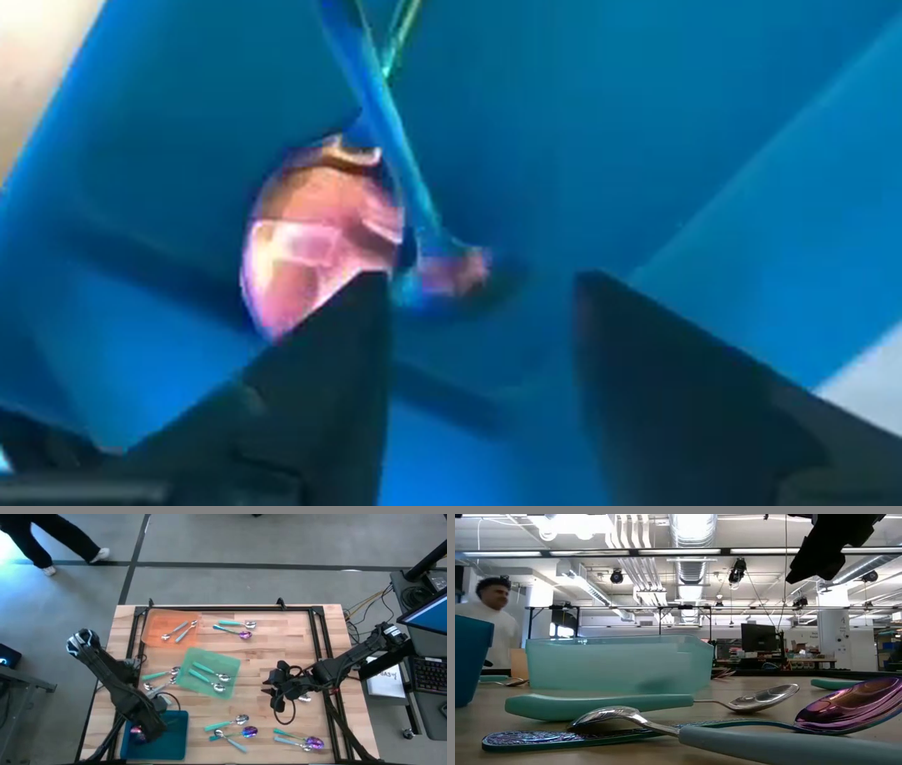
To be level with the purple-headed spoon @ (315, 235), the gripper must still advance 3.6 inches.
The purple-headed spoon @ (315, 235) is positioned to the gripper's left.
